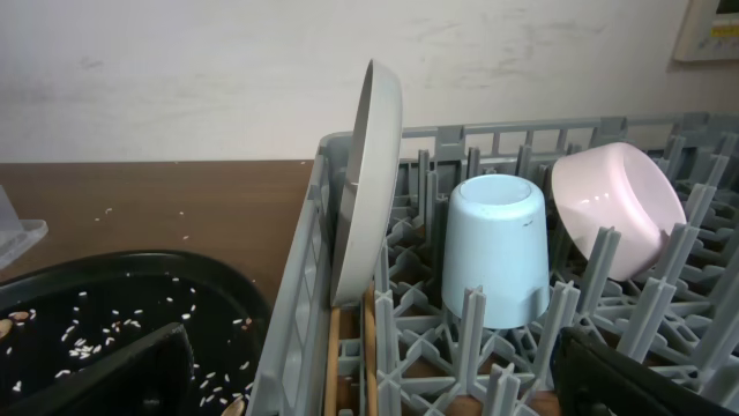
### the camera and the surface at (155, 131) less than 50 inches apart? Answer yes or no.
Yes

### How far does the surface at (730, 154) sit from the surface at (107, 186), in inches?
33 inches

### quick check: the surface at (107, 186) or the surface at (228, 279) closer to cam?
The surface at (228, 279)

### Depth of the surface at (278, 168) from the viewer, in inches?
25 inches

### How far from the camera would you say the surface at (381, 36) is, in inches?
22 inches

